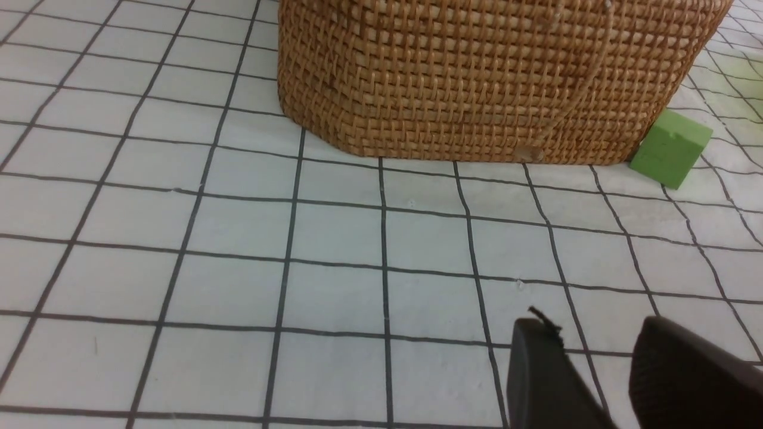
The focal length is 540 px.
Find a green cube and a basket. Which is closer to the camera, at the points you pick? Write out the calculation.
Green cube: pixel (674, 143), depth ≈ 34.8 cm
Basket: pixel (509, 81), depth ≈ 30.5 cm
Compare the depths: 30.5 < 34.8
Answer: basket
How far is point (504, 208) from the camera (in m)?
0.319
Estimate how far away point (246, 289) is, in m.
0.244
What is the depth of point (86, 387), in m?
0.200
